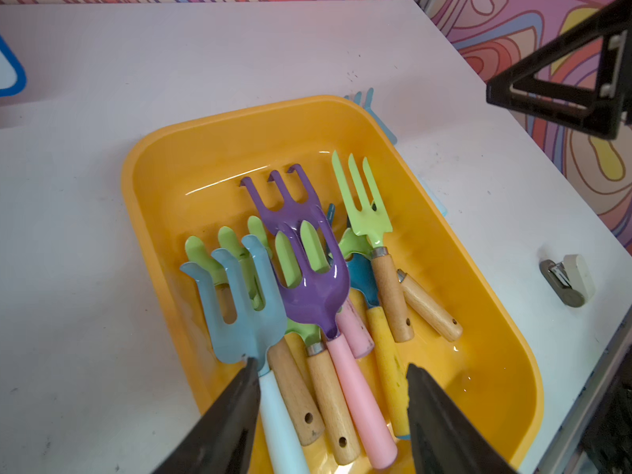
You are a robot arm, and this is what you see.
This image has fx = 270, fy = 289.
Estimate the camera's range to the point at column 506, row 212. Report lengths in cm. 39.3 centimeters.
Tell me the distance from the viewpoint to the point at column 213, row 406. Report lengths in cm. 7.8 centimeters.
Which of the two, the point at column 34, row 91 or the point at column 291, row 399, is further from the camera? The point at column 34, row 91.
